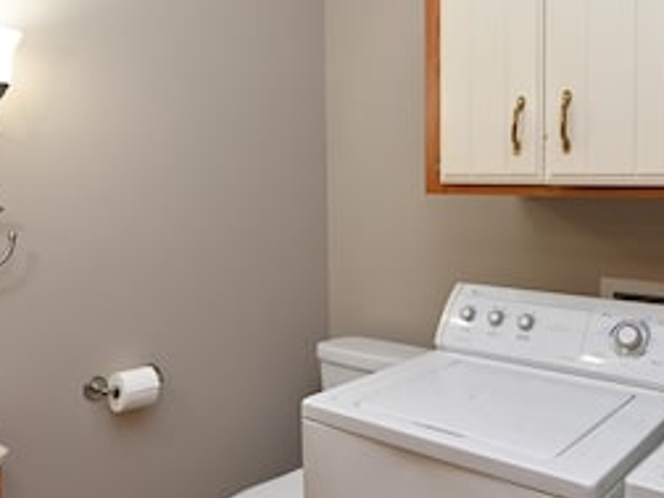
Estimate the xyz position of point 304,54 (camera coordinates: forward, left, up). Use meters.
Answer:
(2.52, 0.08, 0.77)

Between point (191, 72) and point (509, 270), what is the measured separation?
1237 millimetres

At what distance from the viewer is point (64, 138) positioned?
1.97 meters

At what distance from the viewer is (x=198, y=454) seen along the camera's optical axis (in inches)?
92.8

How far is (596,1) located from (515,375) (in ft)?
3.05

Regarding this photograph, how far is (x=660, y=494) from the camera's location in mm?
1027

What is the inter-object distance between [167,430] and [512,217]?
1.32 metres

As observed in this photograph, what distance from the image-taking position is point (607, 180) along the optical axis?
142 centimetres

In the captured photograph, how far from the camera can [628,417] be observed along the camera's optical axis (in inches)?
52.0

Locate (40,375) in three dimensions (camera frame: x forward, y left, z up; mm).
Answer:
(1992, 780, -338)

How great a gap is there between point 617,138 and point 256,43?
4.67ft

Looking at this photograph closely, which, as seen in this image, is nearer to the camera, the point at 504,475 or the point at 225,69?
the point at 504,475

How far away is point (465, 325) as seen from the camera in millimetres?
1819

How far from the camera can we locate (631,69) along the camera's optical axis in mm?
1350

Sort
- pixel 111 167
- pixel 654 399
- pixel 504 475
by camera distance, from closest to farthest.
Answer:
pixel 504 475, pixel 654 399, pixel 111 167

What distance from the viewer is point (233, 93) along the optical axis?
2.32 m

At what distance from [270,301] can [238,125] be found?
659mm

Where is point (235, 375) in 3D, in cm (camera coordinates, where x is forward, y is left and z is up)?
(243, 31, -43)

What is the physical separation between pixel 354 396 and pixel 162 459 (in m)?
1.00

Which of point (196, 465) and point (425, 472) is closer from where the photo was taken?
point (425, 472)

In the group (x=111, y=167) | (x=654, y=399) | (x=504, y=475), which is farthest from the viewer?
(x=111, y=167)

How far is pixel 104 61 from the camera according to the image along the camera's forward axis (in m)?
2.02

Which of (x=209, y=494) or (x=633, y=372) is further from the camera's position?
(x=209, y=494)
